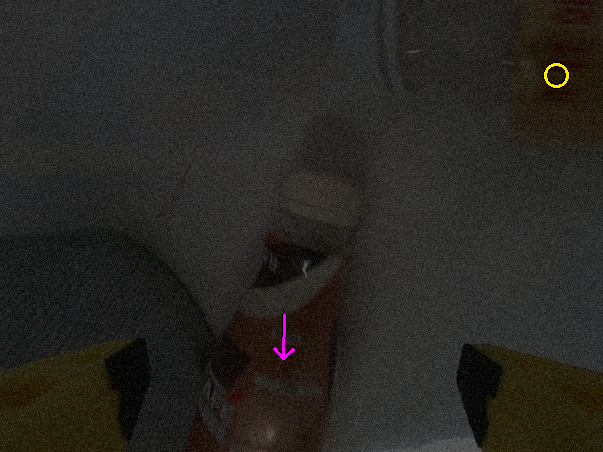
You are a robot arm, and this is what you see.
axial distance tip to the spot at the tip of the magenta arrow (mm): 32
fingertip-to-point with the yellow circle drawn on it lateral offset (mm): right 52
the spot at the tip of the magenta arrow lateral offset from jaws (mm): left 8
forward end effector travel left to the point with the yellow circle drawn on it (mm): 14
